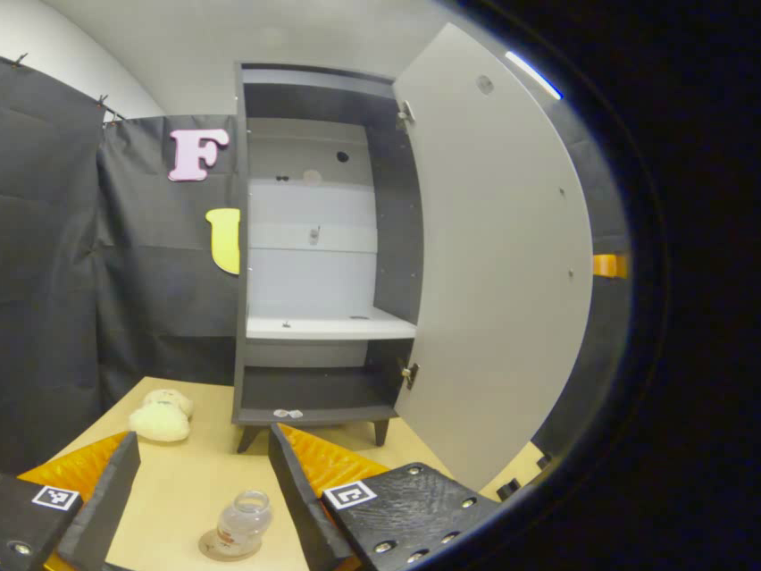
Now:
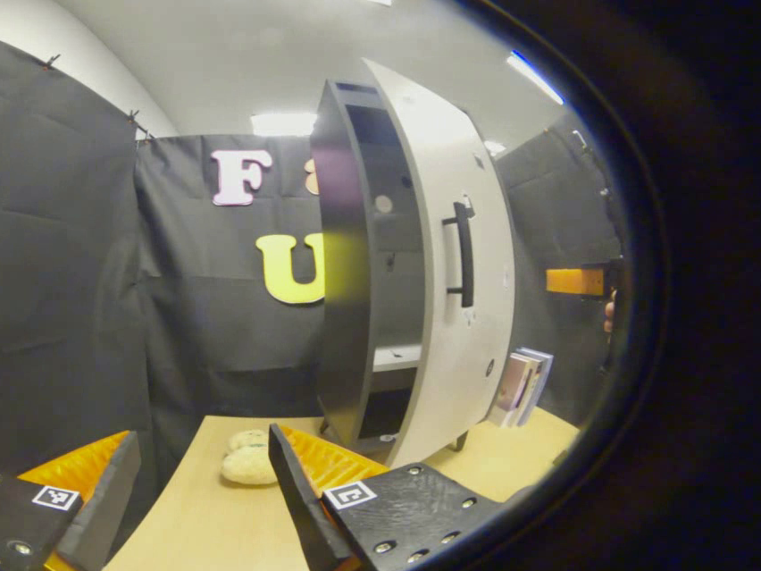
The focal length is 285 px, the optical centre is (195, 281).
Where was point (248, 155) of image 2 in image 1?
[206, 134]
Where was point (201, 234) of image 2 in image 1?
[154, 207]
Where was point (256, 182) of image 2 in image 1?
[211, 159]
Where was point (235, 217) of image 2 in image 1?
[188, 192]
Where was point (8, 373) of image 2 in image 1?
out of view
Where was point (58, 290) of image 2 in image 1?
[12, 257]
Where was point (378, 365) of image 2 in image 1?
[254, 331]
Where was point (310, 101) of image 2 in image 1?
hidden
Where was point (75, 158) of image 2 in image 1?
[35, 143]
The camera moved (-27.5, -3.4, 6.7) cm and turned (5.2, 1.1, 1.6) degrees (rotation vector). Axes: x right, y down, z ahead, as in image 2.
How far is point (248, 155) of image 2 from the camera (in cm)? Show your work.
Same point in image 1: (206, 134)
Lens distortion: too large to triangulate
Depth by eye ~ 144.1 cm
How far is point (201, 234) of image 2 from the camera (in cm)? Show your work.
Same point in image 1: (154, 207)
Lens distortion: too large to triangulate
Depth by eye ~ 135.7 cm
